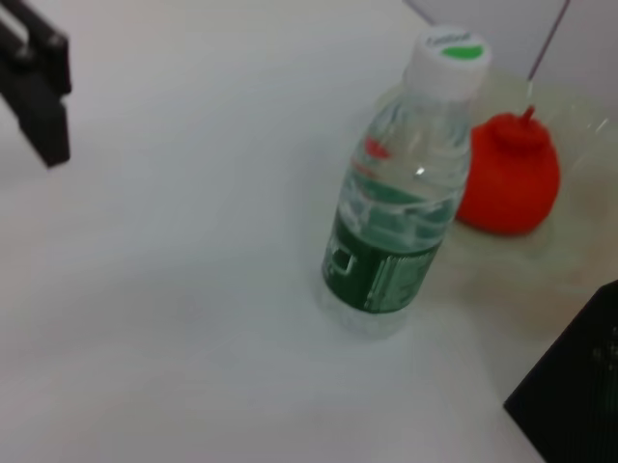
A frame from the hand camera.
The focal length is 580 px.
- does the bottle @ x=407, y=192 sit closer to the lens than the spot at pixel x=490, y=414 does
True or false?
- true
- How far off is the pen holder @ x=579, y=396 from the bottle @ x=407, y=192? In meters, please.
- ~0.129 m
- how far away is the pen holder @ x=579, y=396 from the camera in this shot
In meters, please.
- ~0.282 m
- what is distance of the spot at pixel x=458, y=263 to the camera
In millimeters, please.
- ~404 mm
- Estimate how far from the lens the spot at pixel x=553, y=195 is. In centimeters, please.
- ~41.4 cm
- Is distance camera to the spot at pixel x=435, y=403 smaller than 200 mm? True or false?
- false
